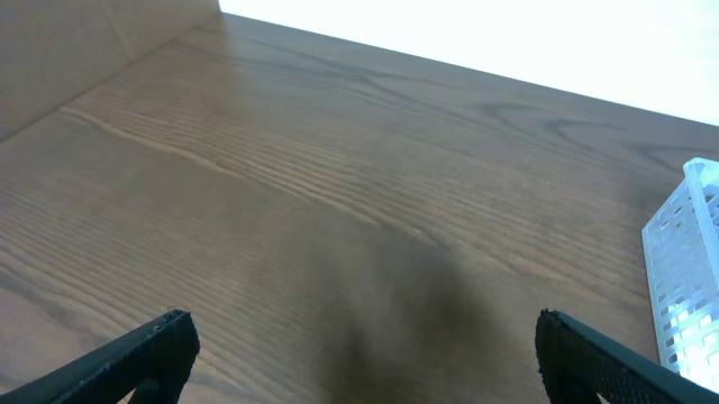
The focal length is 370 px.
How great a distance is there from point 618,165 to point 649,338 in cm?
21.9

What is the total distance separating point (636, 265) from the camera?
0.348 metres

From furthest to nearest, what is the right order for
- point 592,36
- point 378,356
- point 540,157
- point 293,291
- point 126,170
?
point 592,36, point 540,157, point 126,170, point 293,291, point 378,356

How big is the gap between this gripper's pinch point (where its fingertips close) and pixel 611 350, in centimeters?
5.6

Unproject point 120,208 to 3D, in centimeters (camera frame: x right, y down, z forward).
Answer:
(-24.7, 0.6, 37.0)

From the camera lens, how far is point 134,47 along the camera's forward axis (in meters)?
0.547

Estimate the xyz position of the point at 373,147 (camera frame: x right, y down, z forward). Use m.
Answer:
(0.014, -0.067, 0.443)

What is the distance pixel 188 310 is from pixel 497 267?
275 mm

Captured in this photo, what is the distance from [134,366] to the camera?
72 mm

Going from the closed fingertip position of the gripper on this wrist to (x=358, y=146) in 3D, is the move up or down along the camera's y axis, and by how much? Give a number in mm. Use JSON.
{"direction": "up", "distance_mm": 102}

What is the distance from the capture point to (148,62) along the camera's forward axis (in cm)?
55.3

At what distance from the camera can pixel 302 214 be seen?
1.222ft

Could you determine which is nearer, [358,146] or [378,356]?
[378,356]

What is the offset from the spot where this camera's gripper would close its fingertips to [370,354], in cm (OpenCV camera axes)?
(0.7, 8.5, 19.1)

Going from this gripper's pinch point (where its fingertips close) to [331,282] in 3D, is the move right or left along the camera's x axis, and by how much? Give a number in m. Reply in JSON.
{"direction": "left", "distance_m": 0.026}

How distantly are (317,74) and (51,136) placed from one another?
1.137ft

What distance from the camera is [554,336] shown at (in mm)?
87

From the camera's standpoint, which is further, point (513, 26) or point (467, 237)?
point (513, 26)

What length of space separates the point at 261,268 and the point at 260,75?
12.91 inches

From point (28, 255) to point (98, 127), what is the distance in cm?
18.8

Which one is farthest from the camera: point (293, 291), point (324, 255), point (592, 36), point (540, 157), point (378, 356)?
point (592, 36)

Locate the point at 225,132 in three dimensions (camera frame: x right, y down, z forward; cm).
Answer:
(-17.0, -8.6, 45.1)

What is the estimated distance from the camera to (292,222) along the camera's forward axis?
36.5 cm

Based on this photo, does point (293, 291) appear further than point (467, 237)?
No

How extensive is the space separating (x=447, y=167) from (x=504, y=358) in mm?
214

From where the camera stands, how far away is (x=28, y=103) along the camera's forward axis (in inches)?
17.62

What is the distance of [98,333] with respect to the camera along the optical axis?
11.32 inches
